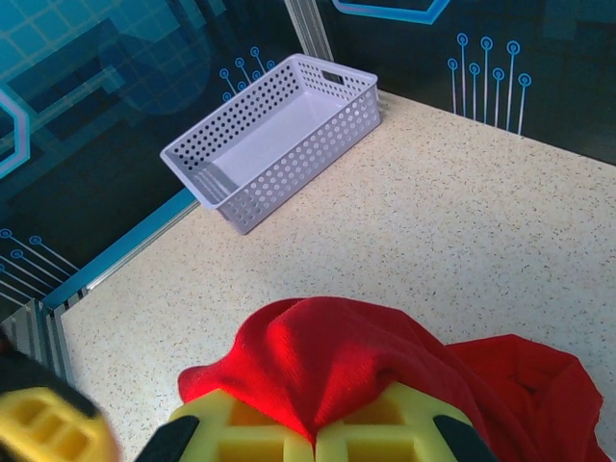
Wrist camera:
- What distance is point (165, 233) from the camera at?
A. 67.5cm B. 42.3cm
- A. 67.5cm
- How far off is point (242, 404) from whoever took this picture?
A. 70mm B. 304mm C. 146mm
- A. 70mm
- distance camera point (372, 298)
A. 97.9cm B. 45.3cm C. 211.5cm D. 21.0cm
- B. 45.3cm
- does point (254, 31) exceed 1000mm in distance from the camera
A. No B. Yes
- A. No
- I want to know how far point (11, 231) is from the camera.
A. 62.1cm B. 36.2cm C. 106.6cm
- A. 62.1cm
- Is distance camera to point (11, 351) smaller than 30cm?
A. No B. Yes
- B. Yes
